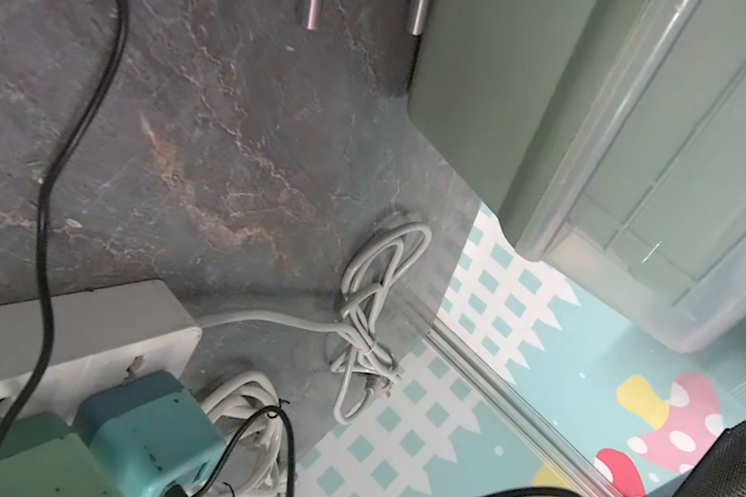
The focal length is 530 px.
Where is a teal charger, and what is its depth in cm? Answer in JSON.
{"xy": [150, 435], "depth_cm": 21.4}
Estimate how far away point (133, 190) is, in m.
0.206
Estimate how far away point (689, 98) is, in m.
0.220
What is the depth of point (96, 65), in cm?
16.5
